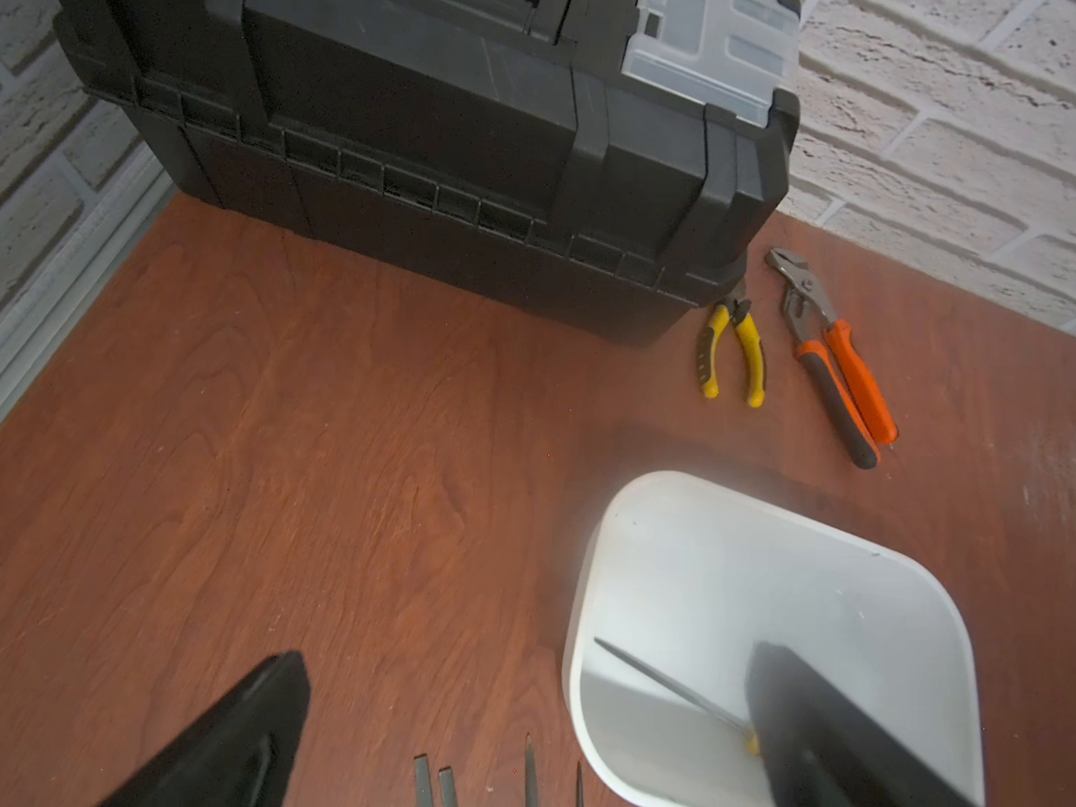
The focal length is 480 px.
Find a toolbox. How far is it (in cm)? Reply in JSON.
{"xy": [525, 125], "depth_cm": 24.7}
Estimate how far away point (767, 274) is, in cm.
46.7
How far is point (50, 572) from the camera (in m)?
0.280
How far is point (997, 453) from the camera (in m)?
0.444
